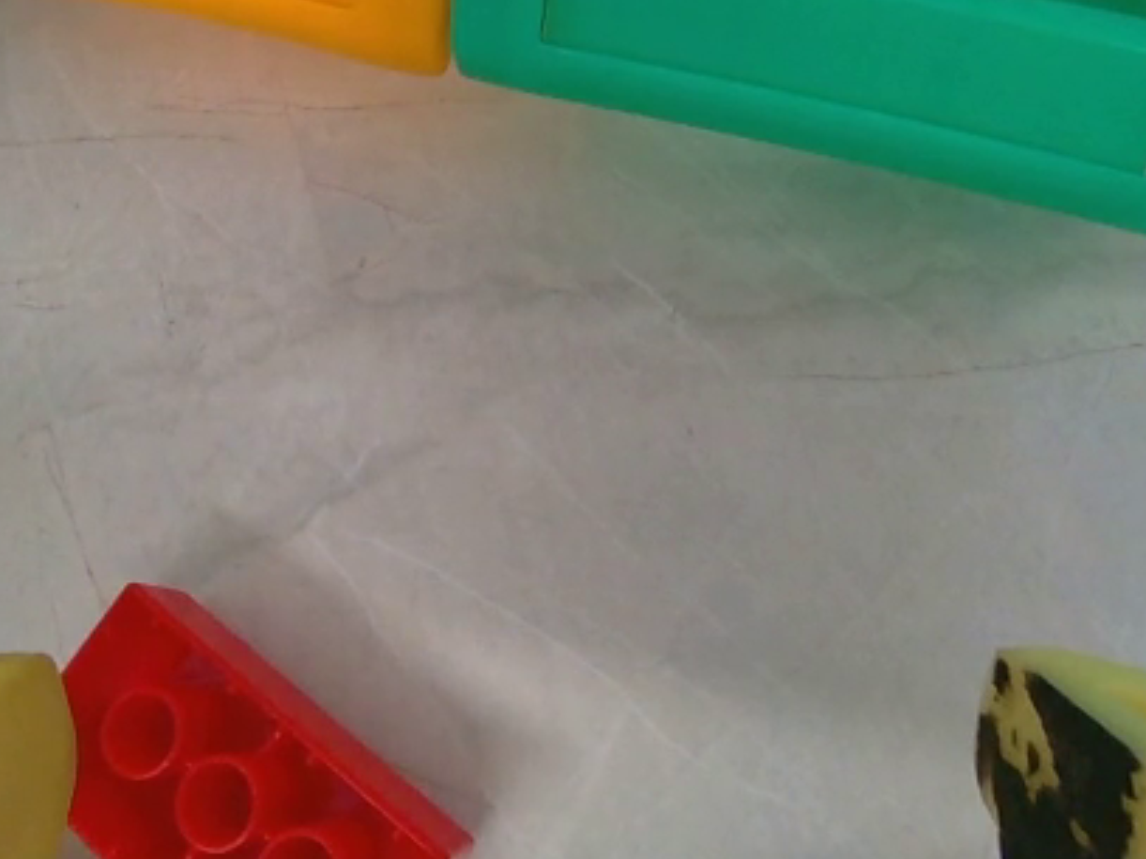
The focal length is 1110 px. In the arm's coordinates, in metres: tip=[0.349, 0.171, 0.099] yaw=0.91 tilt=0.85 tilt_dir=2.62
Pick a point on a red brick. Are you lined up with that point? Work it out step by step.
Red brick: at (249, 801)
Where the gripper would land if it went straight down: (612, 721)
Error right in the picture ≈ -0.051 m
Error up in the picture ≈ -0.011 m
Picture right, in the arm's axes = (cos(yaw), sin(yaw)) = (cos(0.91), sin(0.91)) = (0.614, 0.790)
Picture up, in the arm's axes = (-sin(yaw), cos(yaw)) = (-0.790, 0.614)
Move = error right * picture right + error up * picture up = -0.051 * (0.614, 0.790) + (-0.011) * (-0.790, 0.614) = (-0.023, -0.047) m
Target = tip + move = (0.349, 0.171) + (-0.023, -0.047) = (0.326, 0.124) m
Distance to move = sqrt((-0.023)^2 + (-0.047)^2) = 0.052 m
Lined up (within 0.02 m)? 0.052 >= 0.02, so no
